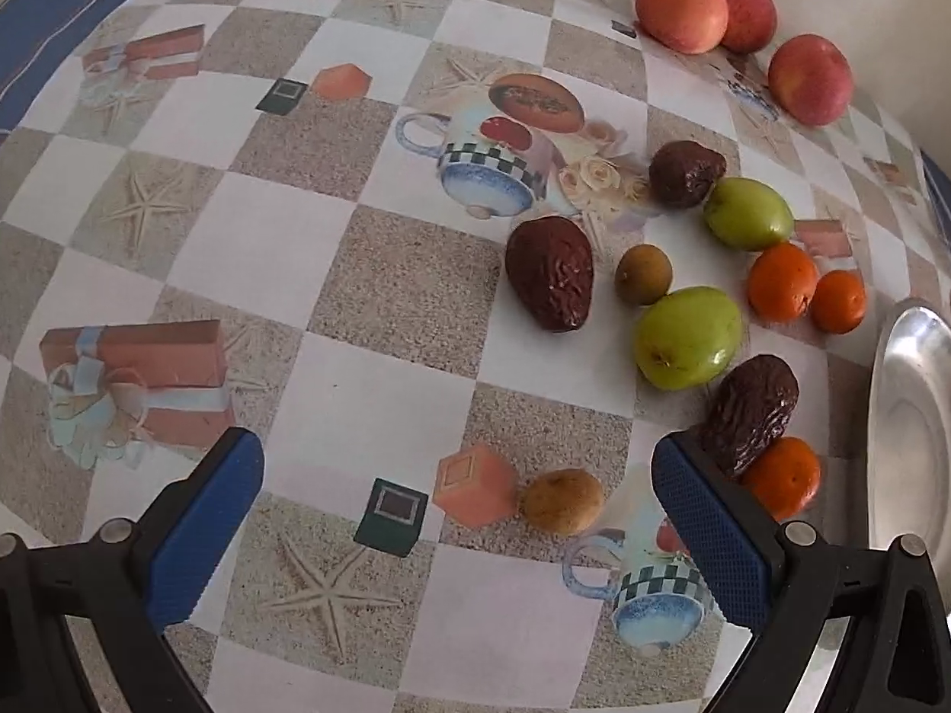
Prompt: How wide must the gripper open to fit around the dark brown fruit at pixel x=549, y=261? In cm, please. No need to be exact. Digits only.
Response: 3

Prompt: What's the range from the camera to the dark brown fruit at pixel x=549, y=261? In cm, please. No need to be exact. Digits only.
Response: 17

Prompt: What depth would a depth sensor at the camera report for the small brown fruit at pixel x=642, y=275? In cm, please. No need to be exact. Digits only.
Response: 18

